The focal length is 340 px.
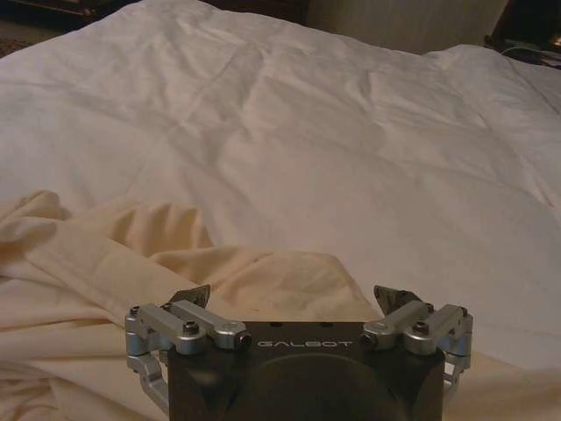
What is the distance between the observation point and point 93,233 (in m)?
0.281

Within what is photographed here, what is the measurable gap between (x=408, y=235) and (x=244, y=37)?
2.846 feet

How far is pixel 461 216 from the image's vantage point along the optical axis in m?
0.480

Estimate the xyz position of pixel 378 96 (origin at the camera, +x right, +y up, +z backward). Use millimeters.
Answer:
(252, 287, -848)

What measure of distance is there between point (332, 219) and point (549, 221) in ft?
1.105

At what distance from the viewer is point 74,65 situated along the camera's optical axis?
0.682 m

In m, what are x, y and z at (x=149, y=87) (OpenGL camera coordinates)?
(-0.243, 0.240, -0.654)

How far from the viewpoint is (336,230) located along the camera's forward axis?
0.432m

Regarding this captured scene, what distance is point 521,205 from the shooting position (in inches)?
20.62

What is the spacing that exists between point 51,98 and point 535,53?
208.6 centimetres

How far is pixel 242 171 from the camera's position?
49.6cm

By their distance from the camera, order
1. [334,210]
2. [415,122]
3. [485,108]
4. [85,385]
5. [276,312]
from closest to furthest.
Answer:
[85,385] → [276,312] → [334,210] → [415,122] → [485,108]

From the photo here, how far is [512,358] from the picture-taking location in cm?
32.5

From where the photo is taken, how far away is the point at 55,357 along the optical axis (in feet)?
0.769

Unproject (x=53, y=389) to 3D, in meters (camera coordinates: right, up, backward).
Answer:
(-0.153, -0.122, -0.234)

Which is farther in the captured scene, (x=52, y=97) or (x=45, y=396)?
(x=52, y=97)

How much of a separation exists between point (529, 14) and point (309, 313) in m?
3.430

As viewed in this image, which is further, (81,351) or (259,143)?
(259,143)

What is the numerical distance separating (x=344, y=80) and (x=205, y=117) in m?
0.463

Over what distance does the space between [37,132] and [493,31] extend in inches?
137.78

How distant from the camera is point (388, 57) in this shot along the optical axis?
1.208 metres

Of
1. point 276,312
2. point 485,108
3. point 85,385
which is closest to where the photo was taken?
point 85,385

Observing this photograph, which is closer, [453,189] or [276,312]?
[276,312]
